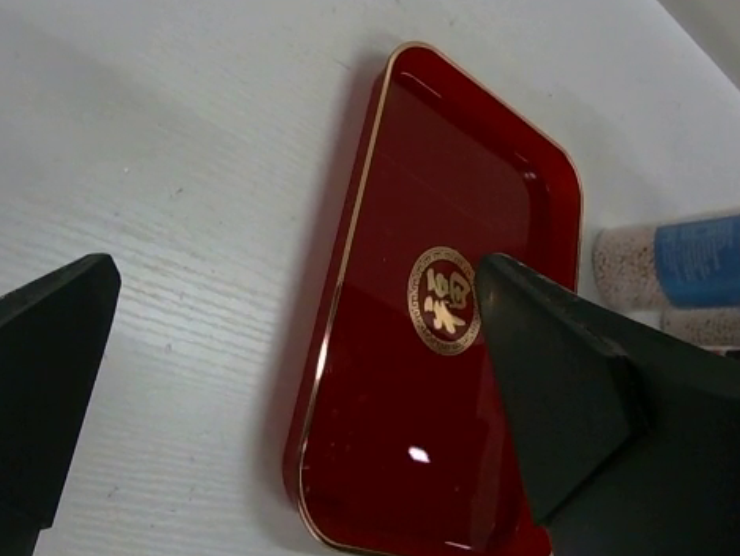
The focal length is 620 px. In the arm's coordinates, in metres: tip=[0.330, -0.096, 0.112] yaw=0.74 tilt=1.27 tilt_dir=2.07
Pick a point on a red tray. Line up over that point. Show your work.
Red tray: at (399, 466)
Where the gripper would land: (136, 311)
Offset right in the image ≈ 0.129 m
Offset up in the image ≈ -0.061 m
Image right, in the arm's axes = (cos(yaw), sin(yaw)) = (cos(0.74), sin(0.74)) = (0.738, 0.674)
Image up, in the arm's axes = (-sin(yaw), cos(yaw)) = (-0.674, 0.738)
Move = offset right × image right + offset up × image up = 0.129 × (0.738, 0.674) + (-0.061) × (-0.674, 0.738) = (0.136, 0.042) m
Goal = tip + move = (0.330, -0.096) + (0.136, 0.042) = (0.466, -0.054) m
Length of the move = √(0.136² + 0.042²) = 0.142 m
Lined up before moving (within 0.02 m)? 0.142 ≥ 0.02, so no
